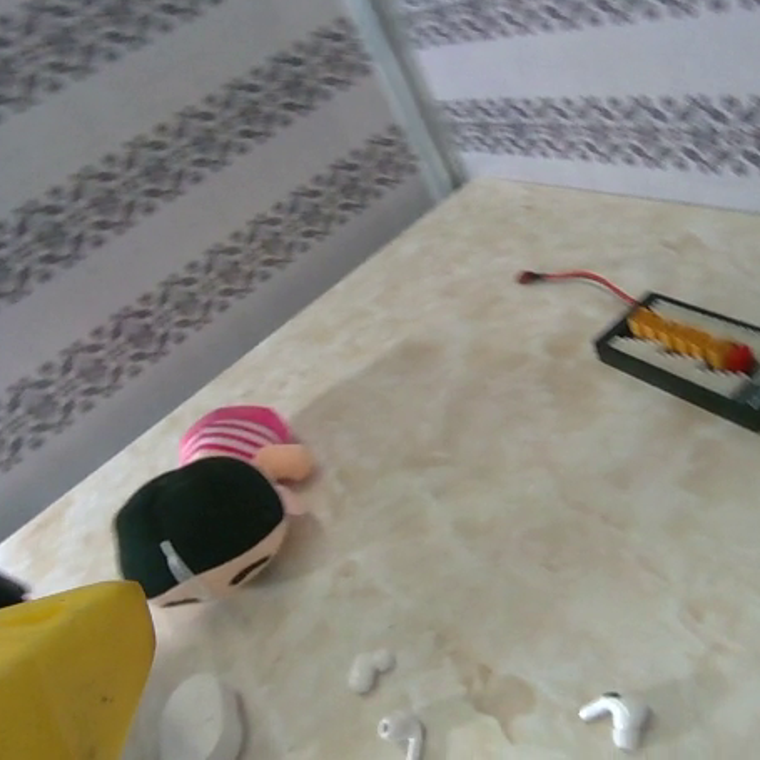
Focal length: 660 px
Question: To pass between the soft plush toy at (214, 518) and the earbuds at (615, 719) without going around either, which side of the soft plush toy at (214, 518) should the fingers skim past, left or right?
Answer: right

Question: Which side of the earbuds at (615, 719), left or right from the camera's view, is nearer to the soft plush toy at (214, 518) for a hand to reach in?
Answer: left

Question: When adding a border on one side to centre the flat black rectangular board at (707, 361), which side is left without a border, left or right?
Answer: left

